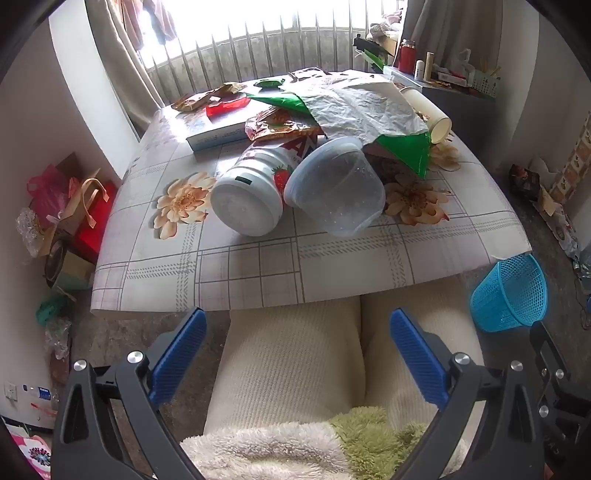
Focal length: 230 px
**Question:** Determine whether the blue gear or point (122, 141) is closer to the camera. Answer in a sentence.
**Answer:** The camera can't see the blue gear from here.

**Question:** Quick one: depth of the white strawberry-print jar? A rough figure will do. Tell me briefly.
**Answer:** Somewhere near 16 cm.

**Question:** Is a green bag in the frame? Write 1 for yes and 0 for no.
**Answer:** 1

**Question:** is there a low table here
Write 1 for yes and 0 for no.
**Answer:** 1

**Question:** Tell me the distance between the camera and the tipped paper cup. A rough figure will do. Tell me briefly.
**Answer:** Approximately 24 cm.

